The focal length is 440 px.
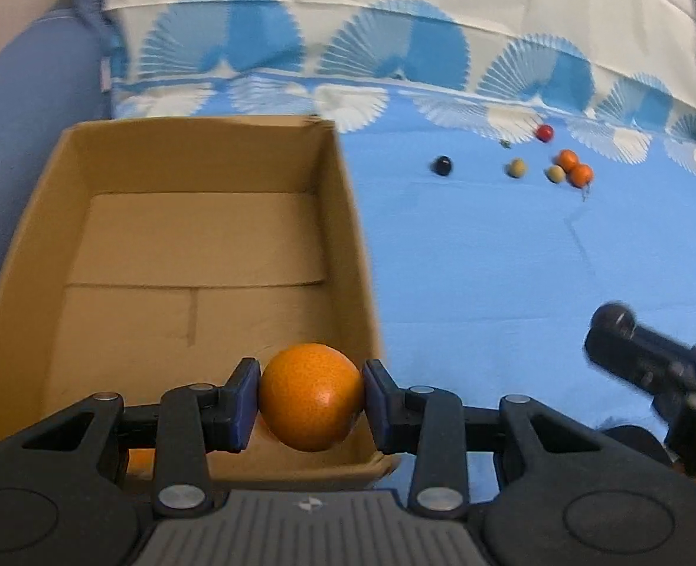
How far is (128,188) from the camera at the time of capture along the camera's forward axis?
1.478ft

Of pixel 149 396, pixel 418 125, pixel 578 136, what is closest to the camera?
pixel 149 396

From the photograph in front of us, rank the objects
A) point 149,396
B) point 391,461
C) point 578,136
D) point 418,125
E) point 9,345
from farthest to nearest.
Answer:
point 578,136
point 418,125
point 149,396
point 9,345
point 391,461

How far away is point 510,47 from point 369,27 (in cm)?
27.0

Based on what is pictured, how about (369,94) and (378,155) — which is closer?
(378,155)

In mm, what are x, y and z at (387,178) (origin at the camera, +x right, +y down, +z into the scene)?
(54, -139, 575)

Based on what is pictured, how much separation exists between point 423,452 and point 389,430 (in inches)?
1.01

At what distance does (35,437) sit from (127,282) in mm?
360

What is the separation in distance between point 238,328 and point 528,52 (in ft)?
2.322

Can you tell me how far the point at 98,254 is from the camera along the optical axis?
1.321 feet

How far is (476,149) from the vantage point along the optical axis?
0.642 meters

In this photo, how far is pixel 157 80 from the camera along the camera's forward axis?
0.615 meters

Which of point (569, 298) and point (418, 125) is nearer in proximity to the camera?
point (569, 298)

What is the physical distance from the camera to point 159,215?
44.6 centimetres

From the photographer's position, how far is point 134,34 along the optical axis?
0.549 meters

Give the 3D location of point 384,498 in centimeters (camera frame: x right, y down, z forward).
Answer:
(0.6, 3.3, 6.2)

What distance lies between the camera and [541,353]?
445 mm

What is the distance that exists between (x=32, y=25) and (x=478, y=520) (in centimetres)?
81.7

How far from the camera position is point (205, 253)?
43.0 cm

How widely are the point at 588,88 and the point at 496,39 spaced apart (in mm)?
244

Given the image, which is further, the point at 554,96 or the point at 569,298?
the point at 554,96

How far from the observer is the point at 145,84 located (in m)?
0.613

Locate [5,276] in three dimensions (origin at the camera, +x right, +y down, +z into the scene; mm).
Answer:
(-261, -2, 262)
